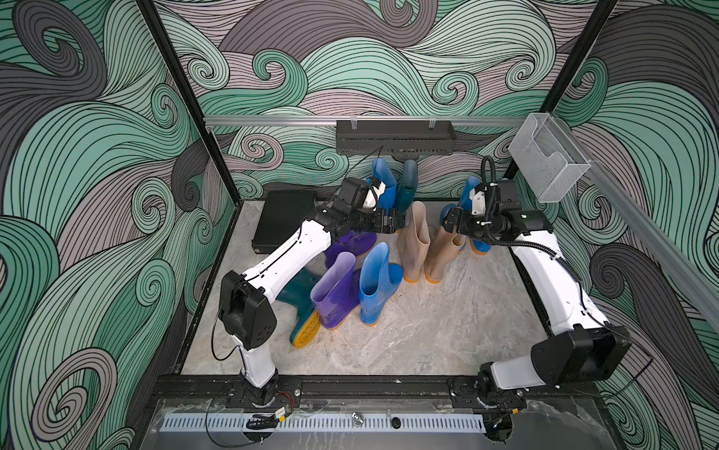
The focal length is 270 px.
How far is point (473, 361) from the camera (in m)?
0.808
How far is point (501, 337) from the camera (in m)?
0.850
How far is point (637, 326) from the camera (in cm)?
65.6
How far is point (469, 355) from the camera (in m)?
0.814
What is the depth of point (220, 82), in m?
0.888
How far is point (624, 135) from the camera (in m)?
0.685
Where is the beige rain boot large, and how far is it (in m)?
(412, 250), 0.815 m
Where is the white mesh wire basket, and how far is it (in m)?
(546, 155), 0.804 m
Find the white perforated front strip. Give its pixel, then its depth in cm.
(406, 423), 71.0 cm
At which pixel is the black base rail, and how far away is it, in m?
(170, 392), 0.759 m
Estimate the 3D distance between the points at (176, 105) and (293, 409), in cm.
96.6
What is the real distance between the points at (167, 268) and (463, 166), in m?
1.149
